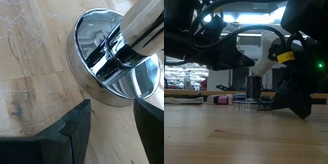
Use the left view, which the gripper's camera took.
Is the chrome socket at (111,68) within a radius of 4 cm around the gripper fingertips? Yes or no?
yes

